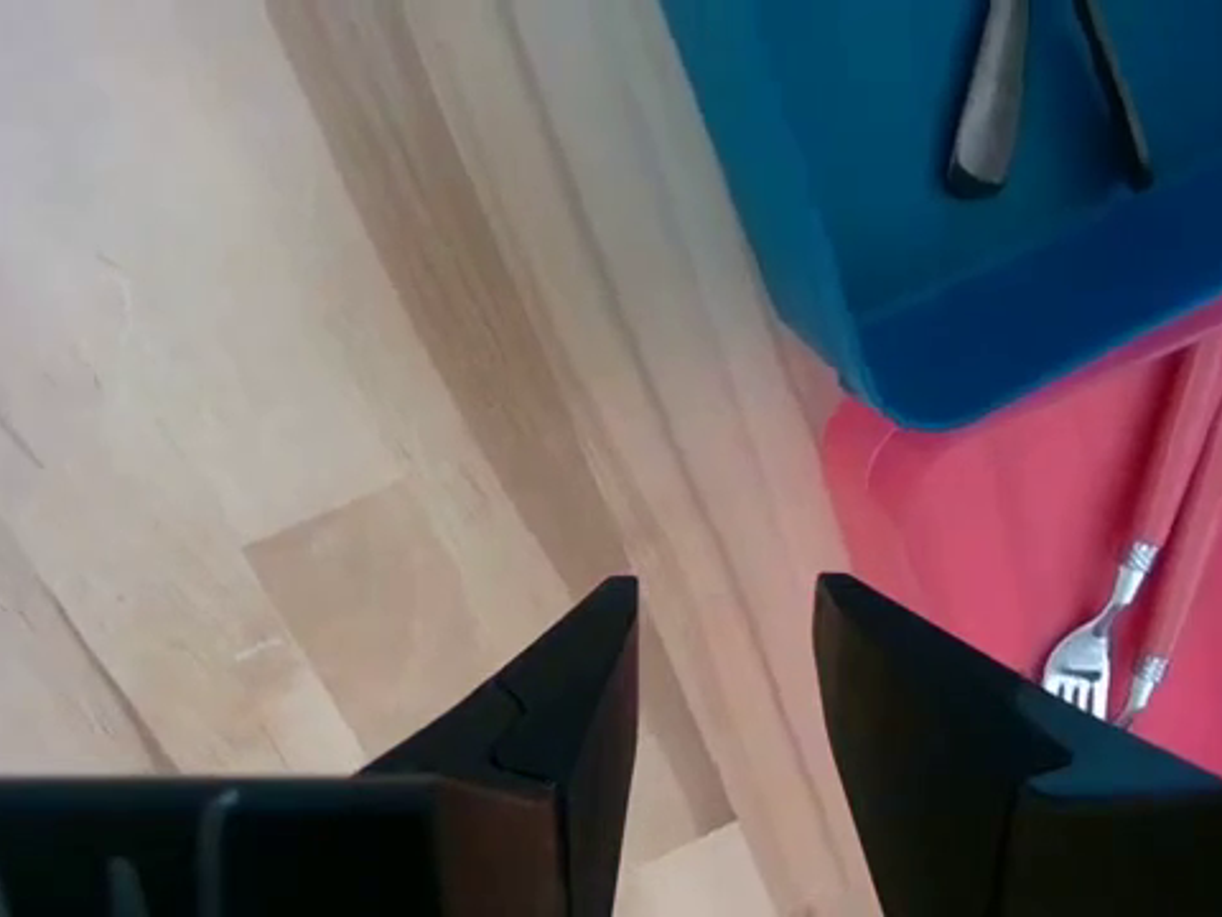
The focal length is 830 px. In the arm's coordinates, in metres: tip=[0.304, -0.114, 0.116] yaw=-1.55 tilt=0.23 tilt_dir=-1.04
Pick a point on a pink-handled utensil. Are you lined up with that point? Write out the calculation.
Pink-handled utensil: pixel (1220, 469)
Where the gripper would land: (612, 421)
Error right in the picture ≈ 0.199 m
Error up in the picture ≈ -0.023 m
Picture right, in the arm's axes = (cos(yaw), sin(yaw)) = (cos(-1.55), sin(-1.55)) = (0.021, -1.000)
Picture up, in the arm's axes = (-sin(yaw), cos(yaw)) = (1.000, 0.021)
Move = error right × picture right + error up × picture up = 0.199 × (0.021, -1.000) + (-0.023) × (1.000, 0.021) = (-0.019, -0.199) m
Target = tip + move = (0.304, -0.114) + (-0.019, -0.199) = (0.285, -0.313) m
Length of the move = √((-0.019)² + (-0.199)²) = 0.200 m
Lined up (within 0.02 m)? 0.200 ≥ 0.02, so no
